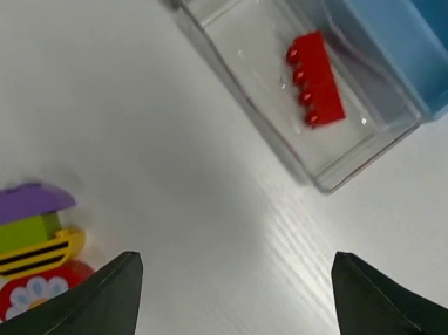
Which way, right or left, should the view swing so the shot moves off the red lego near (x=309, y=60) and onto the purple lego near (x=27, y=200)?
left
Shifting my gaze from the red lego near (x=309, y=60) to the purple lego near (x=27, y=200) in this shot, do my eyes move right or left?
left
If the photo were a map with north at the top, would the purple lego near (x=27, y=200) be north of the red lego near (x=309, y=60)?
no
